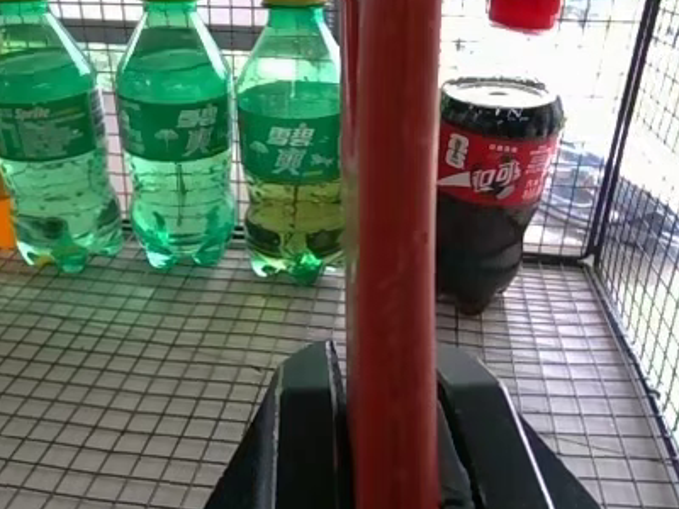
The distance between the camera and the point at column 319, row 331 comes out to 35.1 centimetres.
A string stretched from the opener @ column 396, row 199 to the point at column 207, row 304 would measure 32.1 centimetres.
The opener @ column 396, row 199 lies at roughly 6.0 centimetres from the camera.
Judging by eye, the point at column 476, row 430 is 6.9 centimetres from the camera.
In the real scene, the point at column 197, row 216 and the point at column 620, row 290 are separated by 24.3 centimetres, point to point.
